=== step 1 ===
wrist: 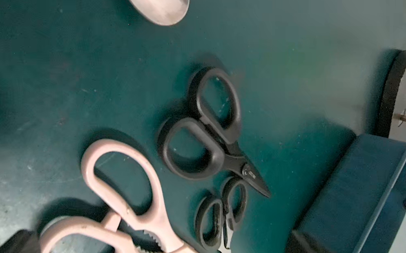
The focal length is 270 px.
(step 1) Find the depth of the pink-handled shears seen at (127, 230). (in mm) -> 175
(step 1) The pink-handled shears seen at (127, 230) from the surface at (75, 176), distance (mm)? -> 54
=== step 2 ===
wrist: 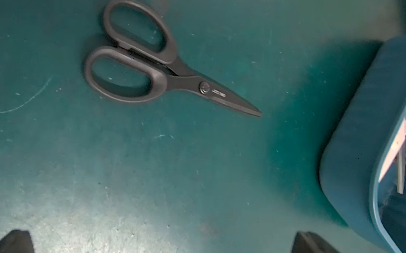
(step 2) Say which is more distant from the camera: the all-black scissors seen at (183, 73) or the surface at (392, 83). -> surface at (392, 83)
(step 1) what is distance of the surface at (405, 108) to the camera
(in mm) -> 535
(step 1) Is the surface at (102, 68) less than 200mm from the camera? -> Yes.
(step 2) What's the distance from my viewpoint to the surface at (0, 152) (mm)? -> 162
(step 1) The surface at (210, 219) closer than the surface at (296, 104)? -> Yes.
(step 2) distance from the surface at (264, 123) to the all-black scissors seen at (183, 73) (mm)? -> 105
